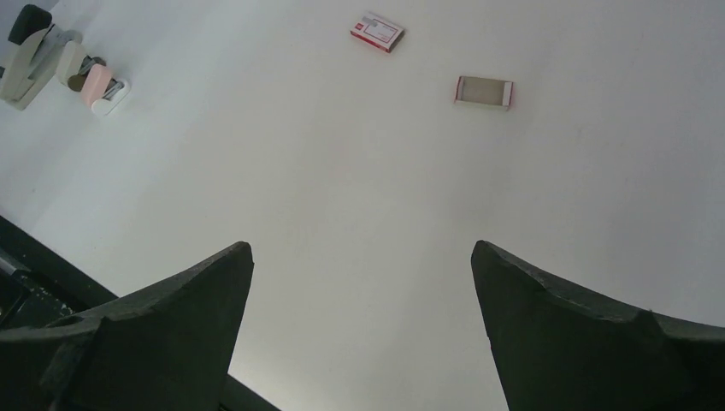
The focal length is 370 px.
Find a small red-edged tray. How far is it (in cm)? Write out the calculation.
Pixel: (483, 91)
Endpoints: (456, 87), (511, 95)
Apparent span = √((511 - 456)² + (95 - 87)²) = 56 px
True span ≈ 7.0 cm
Depth = focal length × true span / apparent span = 370 × 7.0 / 56 = 46.2 cm
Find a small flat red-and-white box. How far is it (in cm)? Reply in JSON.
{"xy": [377, 32], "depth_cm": 51.3}
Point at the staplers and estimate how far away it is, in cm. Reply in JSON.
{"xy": [60, 64], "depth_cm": 54.1}
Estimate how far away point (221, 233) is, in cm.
45.5
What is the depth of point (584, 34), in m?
0.484
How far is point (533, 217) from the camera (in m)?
0.415
